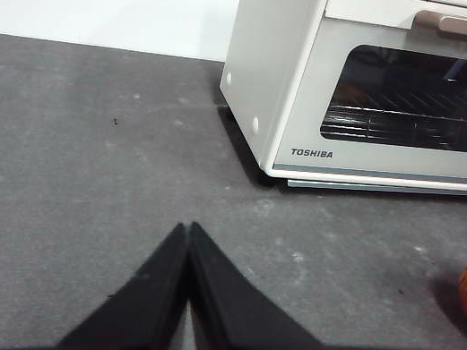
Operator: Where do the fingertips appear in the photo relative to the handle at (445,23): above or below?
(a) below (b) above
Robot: (a)
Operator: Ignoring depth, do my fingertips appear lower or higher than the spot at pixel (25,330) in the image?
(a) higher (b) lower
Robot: (a)
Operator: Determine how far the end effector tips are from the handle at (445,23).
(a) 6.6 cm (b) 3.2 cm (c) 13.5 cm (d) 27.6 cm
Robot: (d)
